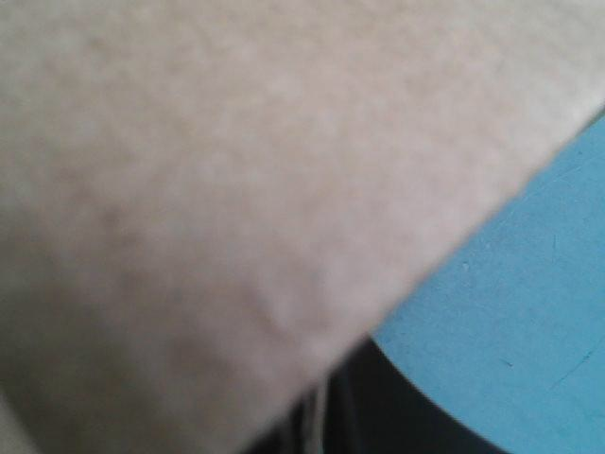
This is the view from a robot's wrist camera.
1. Let me know the depth of the surface at column 568, row 368. Give it in cm.
21.8 cm.
2. What distance is the surface at column 534, row 270 from the camera at in cm?
23.1 cm.
3. Given the surface at column 402, row 396 and the surface at column 585, row 239, return the one farther from the camera.
The surface at column 585, row 239.
4. Guess how far the surface at column 513, row 331 is from the lens. Give it in cm.
22.5 cm.
5. From where this photo was taken, how far away is the surface at column 404, row 336 in cm?
22.2 cm.
6. How far is it from the surface at column 513, row 331 over to the surface at column 568, row 368 in cm?
2.8 cm.
7. Estimate the camera's range to the surface at column 538, row 252. Give it in cm.
23.3 cm.
